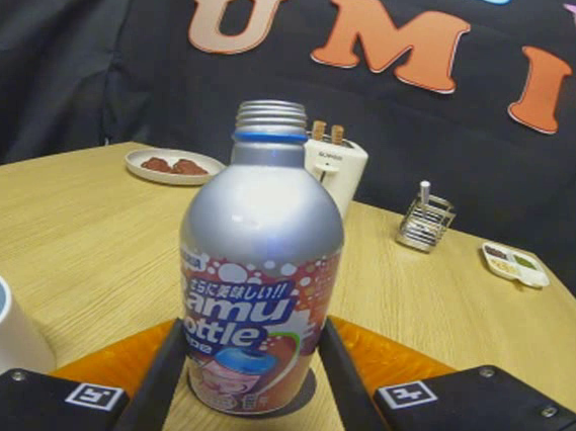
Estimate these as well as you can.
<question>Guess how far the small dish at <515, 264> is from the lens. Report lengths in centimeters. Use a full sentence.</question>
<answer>The camera sees the small dish at <515, 264> at a depth of 43 centimeters.</answer>
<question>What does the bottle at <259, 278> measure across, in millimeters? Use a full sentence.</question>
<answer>The true width of the bottle at <259, 278> is 59 millimeters.</answer>
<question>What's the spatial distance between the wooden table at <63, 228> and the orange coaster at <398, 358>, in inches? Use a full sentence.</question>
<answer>The wooden table at <63, 228> and the orange coaster at <398, 358> sit about 16 inches from each other.</answer>
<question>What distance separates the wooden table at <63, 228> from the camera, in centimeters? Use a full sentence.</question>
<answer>The camera sees the wooden table at <63, 228> at a depth of 37 centimeters.</answer>
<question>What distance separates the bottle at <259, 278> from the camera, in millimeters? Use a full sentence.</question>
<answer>Looking through the camera, the bottle at <259, 278> is about 108 millimeters away.</answer>
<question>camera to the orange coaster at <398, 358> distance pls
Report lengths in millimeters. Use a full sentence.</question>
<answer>The distance from the camera to the orange coaster at <398, 358> is 99 millimeters.</answer>
